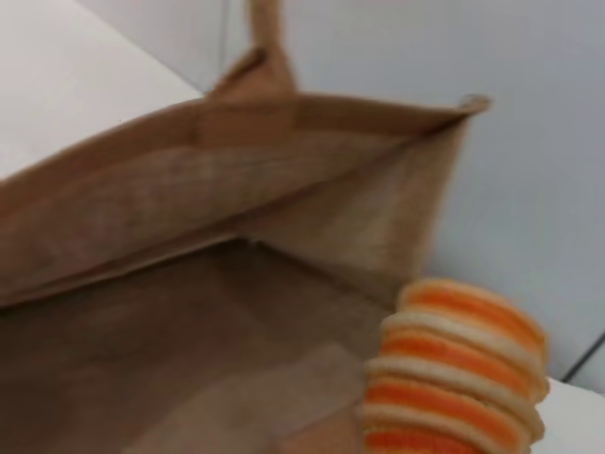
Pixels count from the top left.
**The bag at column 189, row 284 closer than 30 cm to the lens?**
No.

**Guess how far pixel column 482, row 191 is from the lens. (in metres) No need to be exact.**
0.40 m.

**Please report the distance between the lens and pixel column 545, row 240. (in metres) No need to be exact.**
0.39 m.

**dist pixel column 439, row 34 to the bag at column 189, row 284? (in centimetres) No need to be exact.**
24 cm.

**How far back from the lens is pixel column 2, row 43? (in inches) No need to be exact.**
23 in.

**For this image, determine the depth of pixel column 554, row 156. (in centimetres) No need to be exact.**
35 cm.

